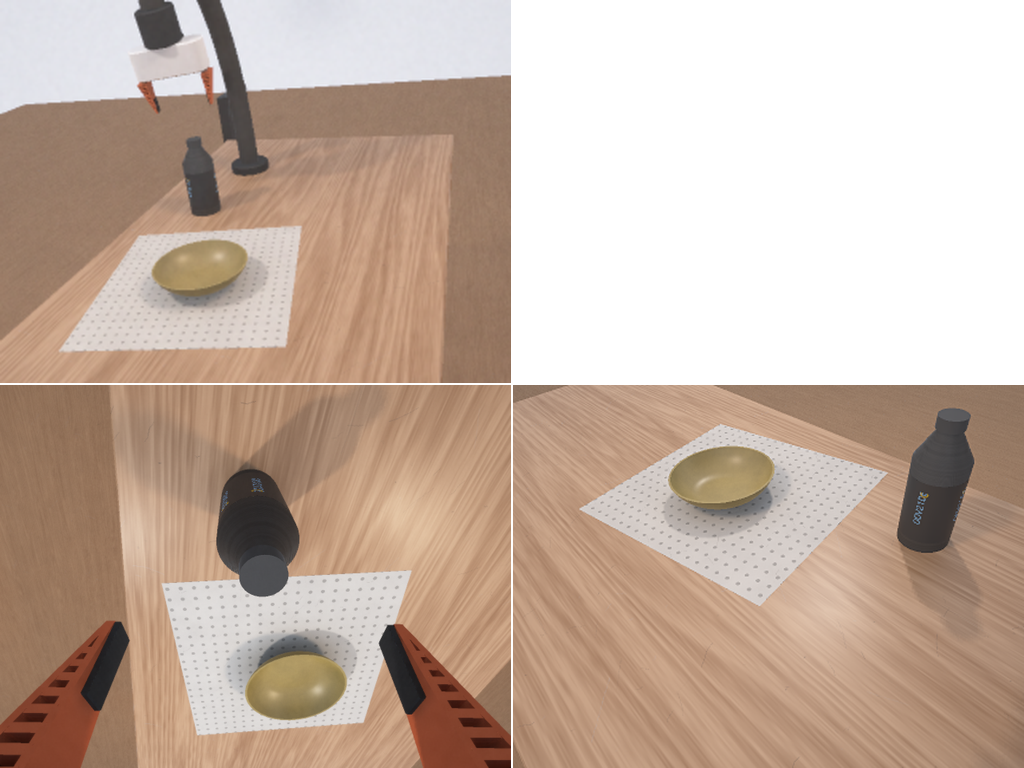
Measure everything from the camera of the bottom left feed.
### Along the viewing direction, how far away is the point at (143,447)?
26.9 cm

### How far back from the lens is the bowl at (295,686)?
46.5 cm

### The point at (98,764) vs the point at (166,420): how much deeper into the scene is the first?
166.6 cm

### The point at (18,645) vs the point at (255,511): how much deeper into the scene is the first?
113.7 cm

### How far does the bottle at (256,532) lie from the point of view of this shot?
18.4 cm

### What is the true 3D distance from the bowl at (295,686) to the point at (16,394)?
109.4 cm

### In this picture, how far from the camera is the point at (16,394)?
82.4 cm

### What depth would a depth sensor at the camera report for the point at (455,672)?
48.1 cm

